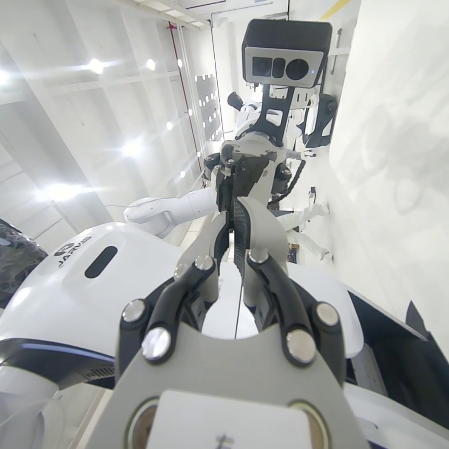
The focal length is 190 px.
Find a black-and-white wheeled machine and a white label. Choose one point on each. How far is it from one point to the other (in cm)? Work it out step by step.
Black-and-white wheeled machine: at (115, 309), depth ≈ 30.5 cm
White label: at (188, 420), depth ≈ 4.4 cm
Offset in the image plane ≈ 20.9 cm
Depth offset = 30.5 − 4.4 = 26.1 cm
Distance = √(offset in the image plane² + depth offset²) = √(20.9² + 26.1²) = 33.4 cm
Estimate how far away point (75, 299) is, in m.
0.301
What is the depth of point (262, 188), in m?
0.151
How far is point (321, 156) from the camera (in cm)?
319.1
